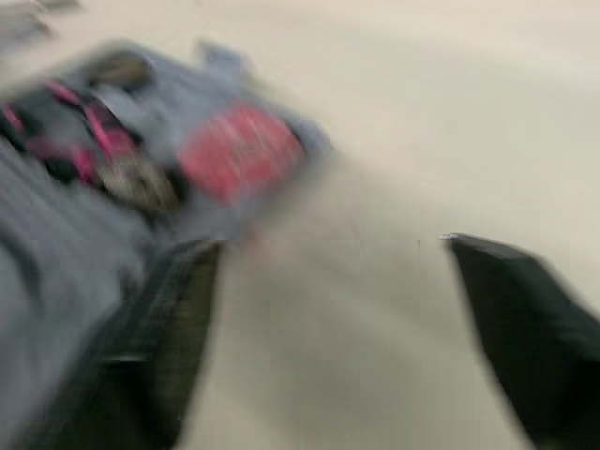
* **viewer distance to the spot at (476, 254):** 8.4 cm
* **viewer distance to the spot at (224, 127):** 20.7 cm
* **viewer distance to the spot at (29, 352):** 13.8 cm
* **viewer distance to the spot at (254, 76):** 26.4 cm
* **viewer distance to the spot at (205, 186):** 18.2 cm
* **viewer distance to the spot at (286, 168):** 18.5 cm
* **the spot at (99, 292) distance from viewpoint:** 14.5 cm
